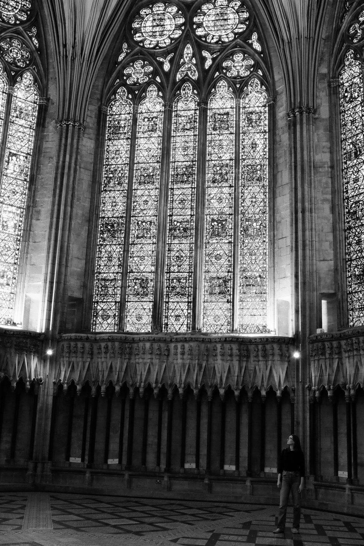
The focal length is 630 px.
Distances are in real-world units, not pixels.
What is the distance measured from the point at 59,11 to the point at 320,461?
58.3 ft

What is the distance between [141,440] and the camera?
64.0 ft

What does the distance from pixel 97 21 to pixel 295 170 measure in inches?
367

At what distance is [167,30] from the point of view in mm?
24281

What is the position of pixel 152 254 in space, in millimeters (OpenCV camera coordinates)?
(-1032, -660, 22016)

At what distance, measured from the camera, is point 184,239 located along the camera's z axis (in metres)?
21.9

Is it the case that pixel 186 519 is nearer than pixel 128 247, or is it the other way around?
pixel 186 519

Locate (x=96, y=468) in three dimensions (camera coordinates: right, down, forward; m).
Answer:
(-2.65, 6.07, 19.41)

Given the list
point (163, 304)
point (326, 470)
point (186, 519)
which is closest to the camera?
point (186, 519)

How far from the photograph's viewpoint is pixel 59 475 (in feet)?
63.7

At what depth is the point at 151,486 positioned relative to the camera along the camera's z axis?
18906 millimetres

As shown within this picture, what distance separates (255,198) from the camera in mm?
21750

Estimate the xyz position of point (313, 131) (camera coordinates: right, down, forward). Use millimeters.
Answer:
(4359, -4696, 20703)

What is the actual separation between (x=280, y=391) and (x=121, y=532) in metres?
7.65

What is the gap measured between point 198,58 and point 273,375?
12.4 meters

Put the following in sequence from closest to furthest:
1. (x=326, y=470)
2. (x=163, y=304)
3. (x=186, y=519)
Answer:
(x=186, y=519), (x=326, y=470), (x=163, y=304)

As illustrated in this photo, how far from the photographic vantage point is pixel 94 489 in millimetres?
18969

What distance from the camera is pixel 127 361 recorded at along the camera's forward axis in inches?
776

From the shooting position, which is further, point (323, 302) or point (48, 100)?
point (48, 100)

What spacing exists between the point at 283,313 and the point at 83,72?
37.1ft

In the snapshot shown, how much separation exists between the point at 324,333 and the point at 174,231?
6639mm

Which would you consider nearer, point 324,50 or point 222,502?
point 222,502

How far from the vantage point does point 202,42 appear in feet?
78.2
